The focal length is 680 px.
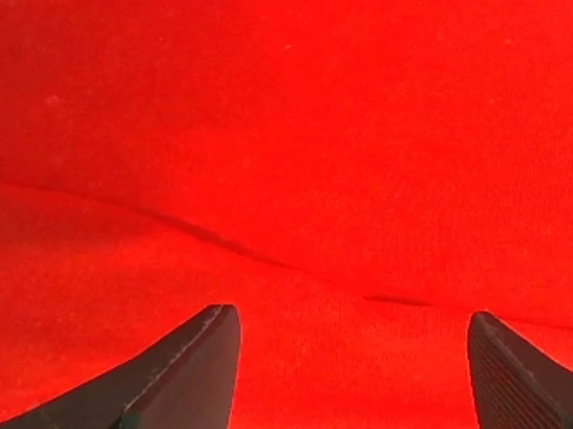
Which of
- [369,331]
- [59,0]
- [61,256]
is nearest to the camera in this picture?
[59,0]

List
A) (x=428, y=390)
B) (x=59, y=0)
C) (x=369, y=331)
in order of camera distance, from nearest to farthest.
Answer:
1. (x=59, y=0)
2. (x=369, y=331)
3. (x=428, y=390)

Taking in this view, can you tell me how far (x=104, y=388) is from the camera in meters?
0.098

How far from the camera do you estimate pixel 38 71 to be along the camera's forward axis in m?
0.148

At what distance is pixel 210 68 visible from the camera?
0.161 meters

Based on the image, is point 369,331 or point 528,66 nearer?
point 528,66

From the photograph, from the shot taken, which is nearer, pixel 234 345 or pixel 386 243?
pixel 234 345

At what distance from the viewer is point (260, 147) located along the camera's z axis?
175mm

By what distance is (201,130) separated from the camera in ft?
0.550

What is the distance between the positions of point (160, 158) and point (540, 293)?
154mm

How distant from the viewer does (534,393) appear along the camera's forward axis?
0.091 m

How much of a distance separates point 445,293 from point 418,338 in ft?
0.060

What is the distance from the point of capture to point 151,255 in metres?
0.178

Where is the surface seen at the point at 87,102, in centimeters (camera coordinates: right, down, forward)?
(-4.3, -2.4, 15.5)

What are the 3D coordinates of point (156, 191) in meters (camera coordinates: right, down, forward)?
(-0.032, -0.006, 0.172)

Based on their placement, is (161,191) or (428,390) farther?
(428,390)

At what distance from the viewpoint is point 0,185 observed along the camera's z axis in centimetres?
15.6

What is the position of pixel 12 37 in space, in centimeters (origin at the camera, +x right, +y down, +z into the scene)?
(-5.5, -3.6, 14.3)

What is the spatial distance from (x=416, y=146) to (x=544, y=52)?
46 millimetres

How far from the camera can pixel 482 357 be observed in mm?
125

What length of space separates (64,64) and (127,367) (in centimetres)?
7.3

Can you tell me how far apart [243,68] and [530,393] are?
0.103 metres

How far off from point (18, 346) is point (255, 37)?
0.321 ft
